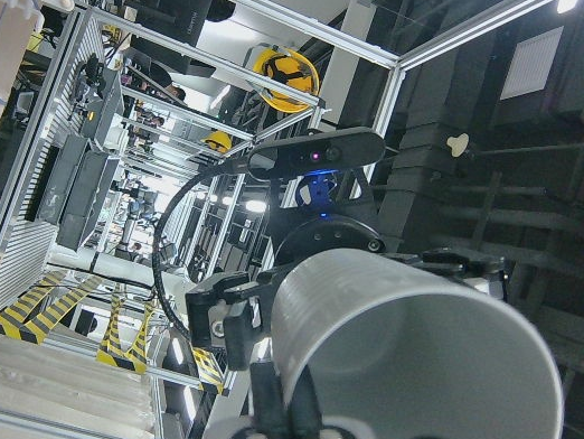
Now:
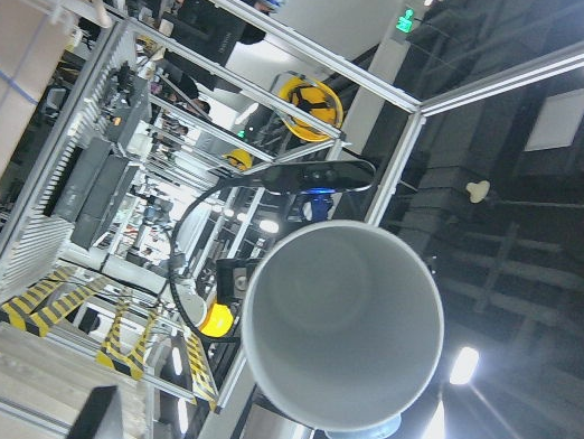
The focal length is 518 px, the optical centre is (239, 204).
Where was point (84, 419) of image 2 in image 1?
on the gripper
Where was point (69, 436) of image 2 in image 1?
on the gripper
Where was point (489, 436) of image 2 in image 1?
on the gripper
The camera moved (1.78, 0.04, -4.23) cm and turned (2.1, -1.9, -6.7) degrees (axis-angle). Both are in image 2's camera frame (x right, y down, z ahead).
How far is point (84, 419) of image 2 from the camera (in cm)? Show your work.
Match in image 1: it moves with the camera, so can't triangulate
Depth: about 12.6 cm
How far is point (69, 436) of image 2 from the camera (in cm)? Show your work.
Match in image 1: it moves with the camera, so can't triangulate
Depth: about 11.8 cm
